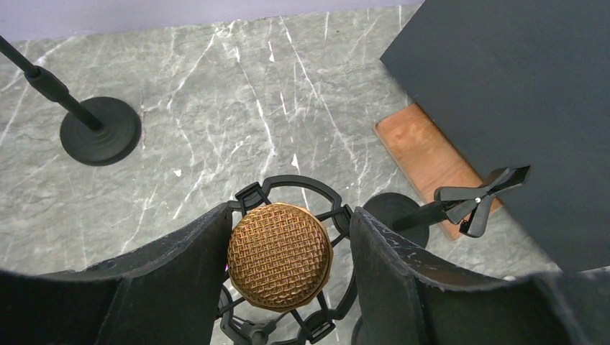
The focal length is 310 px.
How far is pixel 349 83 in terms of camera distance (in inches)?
21.46

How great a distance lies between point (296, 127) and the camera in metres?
0.51

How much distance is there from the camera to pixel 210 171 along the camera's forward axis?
18.53 inches

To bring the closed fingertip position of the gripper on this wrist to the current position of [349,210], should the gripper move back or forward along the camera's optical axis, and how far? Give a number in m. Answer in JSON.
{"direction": "forward", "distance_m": 0.042}

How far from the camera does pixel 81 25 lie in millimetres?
500

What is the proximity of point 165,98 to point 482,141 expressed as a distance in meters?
0.50

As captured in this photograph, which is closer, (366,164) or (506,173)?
(506,173)

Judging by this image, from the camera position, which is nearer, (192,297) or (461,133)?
(192,297)

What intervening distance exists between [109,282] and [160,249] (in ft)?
0.12

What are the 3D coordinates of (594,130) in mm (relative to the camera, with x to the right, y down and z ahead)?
(346, -53, 366)

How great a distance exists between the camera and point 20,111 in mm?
464

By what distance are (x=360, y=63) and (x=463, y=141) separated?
0.733 ft

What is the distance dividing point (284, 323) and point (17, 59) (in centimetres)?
42.1

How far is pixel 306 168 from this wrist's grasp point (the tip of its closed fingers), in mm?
341

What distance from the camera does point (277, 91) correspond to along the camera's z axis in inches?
20.64

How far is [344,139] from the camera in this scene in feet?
1.68

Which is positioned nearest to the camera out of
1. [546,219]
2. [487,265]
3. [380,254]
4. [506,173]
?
[380,254]

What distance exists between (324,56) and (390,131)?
18.2 centimetres

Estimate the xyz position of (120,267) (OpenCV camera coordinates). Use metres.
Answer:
(-0.044, 0.022, 0.074)

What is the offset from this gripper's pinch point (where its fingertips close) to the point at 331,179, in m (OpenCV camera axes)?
(0.049, -0.010, 0.340)

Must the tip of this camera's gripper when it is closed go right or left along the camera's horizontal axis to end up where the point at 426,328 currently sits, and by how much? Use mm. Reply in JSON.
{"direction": "right", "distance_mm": 29}

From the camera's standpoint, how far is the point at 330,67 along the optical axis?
1.807 feet

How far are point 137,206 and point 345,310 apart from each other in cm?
37.6

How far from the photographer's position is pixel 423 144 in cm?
51.1

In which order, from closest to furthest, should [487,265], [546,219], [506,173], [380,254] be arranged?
[380,254] → [506,173] → [546,219] → [487,265]

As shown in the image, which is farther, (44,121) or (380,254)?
(44,121)

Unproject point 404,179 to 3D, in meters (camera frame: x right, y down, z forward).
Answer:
(0.163, 0.008, 0.503)
